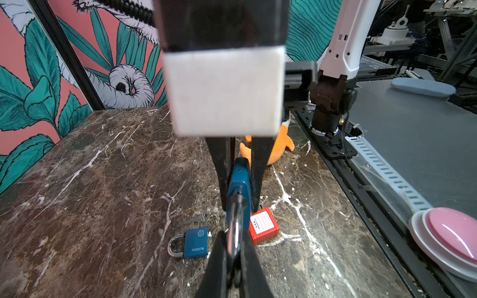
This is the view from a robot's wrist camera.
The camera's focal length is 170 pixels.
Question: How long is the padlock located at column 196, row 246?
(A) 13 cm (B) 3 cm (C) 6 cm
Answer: C

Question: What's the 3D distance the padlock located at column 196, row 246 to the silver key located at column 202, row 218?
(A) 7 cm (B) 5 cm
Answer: B

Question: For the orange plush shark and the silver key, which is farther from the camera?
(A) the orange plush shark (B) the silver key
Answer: A

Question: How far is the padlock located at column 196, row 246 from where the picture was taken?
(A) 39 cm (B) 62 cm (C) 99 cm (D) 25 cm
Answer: D

